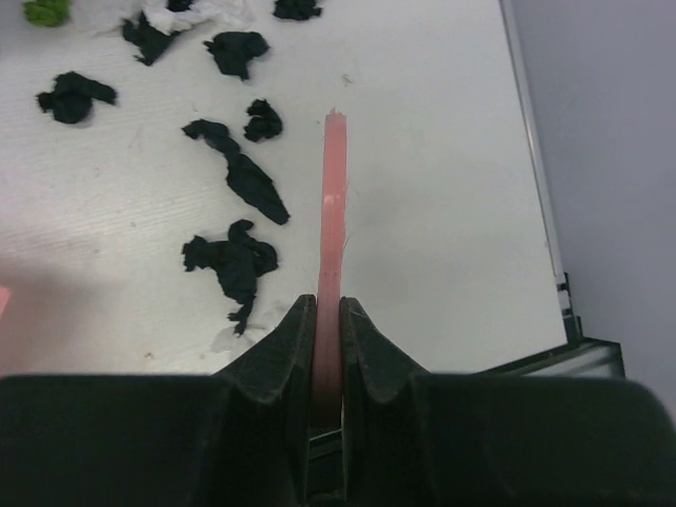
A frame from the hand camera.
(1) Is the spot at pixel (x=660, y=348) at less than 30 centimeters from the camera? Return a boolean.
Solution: False
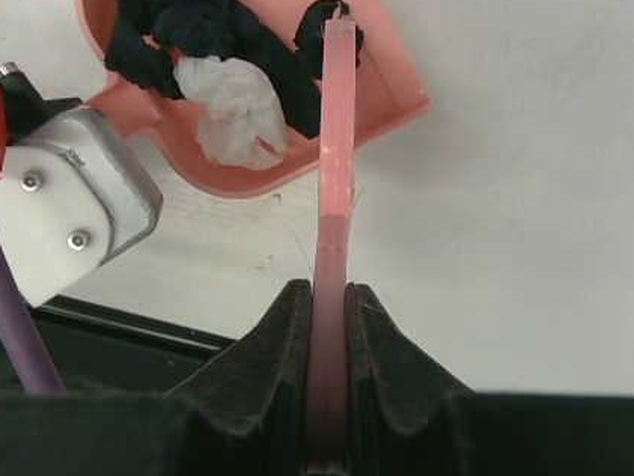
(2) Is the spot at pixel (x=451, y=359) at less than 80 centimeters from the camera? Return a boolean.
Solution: True
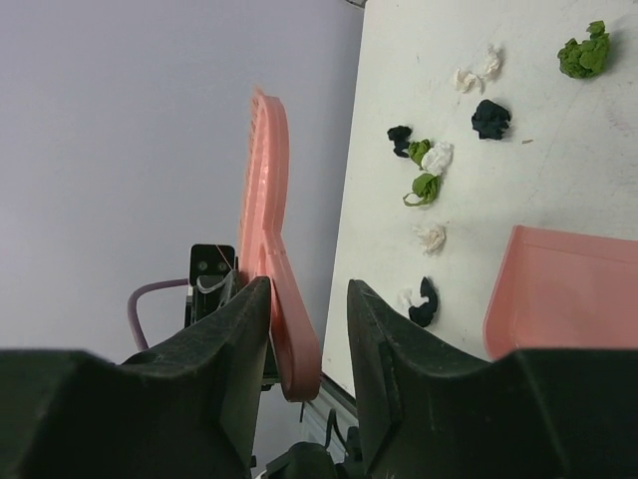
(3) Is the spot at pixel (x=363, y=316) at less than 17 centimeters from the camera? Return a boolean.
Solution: True
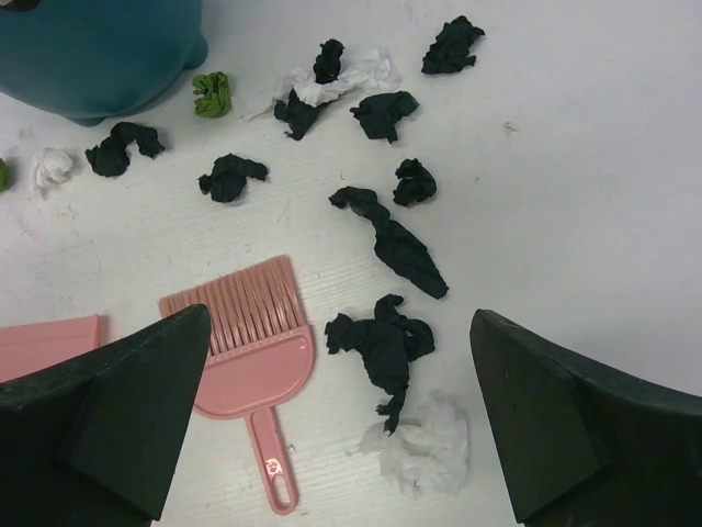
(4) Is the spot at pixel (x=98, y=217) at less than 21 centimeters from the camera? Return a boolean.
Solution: False
